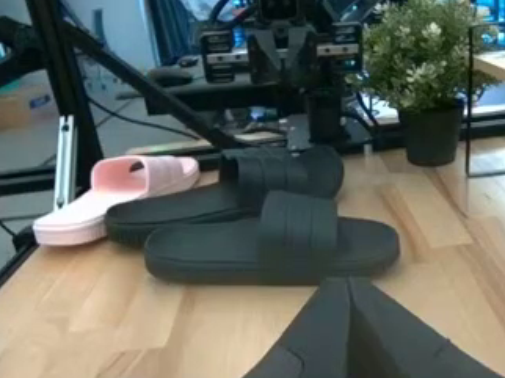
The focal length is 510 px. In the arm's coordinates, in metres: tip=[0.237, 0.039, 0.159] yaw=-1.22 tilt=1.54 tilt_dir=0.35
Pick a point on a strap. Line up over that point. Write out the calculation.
Strap: pixel (298, 220)
Where the gripper would land: below the picture
Offset right in the picture ≈ -0.034 m
Offset up in the picture ≈ 0.312 m
Picture right, in the arm's axes = (cos(yaw), sin(yaw)) = (cos(-1.22), sin(-1.22)) = (0.344, -0.939)
Picture up, in the arm's axes = (-sin(yaw), cos(yaw)) = (0.939, 0.344)
Move = offset right × picture right + offset up × picture up = -0.034 × (0.344, -0.939) + 0.312 × (0.939, 0.344) = (0.281, 0.139) m
Goal = tip + move = (0.237, 0.039) + (0.281, 0.139) = (0.518, 0.178) m
Length of the move = √(0.281² + 0.139²) = 0.313 m
Lined up before moving (within 0.02 m)? 0.313 ≥ 0.02, so no
